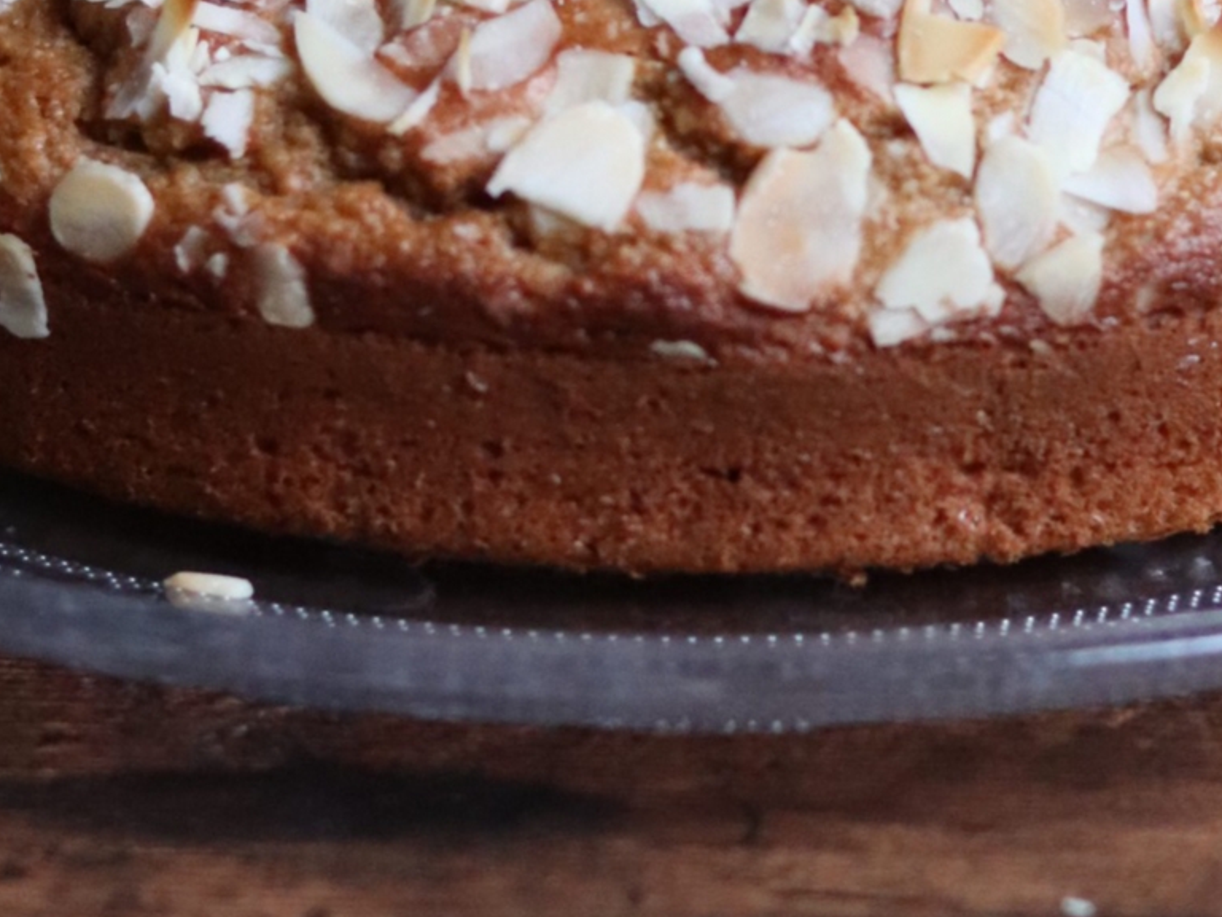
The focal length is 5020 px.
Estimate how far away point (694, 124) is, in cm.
48.2
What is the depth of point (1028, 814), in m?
0.47
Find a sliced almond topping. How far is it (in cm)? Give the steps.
Position in the image: (804, 220)
Opposite edges: (764, 303), (850, 123)
Size in pixels = sqrt((850 - 764)^2 + (303 - 123)^2) = 199 px
Actual size: about 1.9 cm
Distance = focal length * actual size / size in pixels = 5020 * 1.9 / 199 = 47.9 cm
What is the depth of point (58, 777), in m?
0.47
